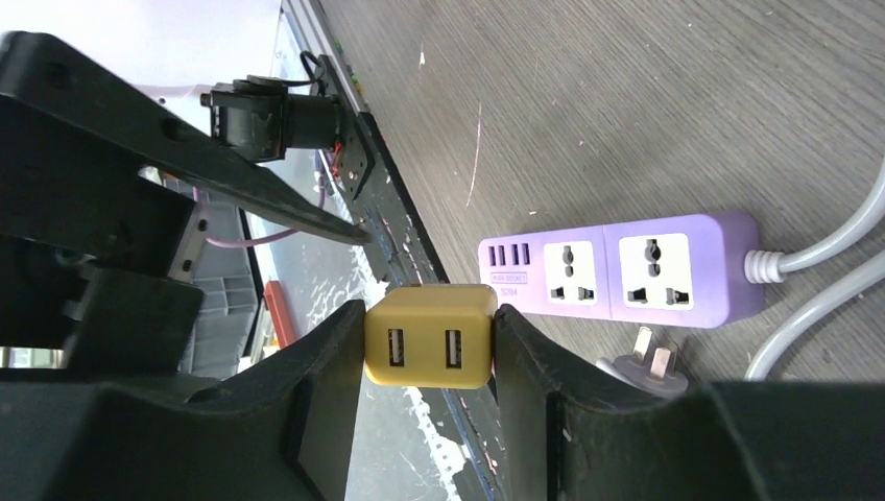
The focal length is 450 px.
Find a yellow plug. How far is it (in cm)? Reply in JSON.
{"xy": [428, 323], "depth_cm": 13.3}
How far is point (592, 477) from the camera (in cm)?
5.7
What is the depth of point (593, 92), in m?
0.26
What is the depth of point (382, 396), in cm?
52.3
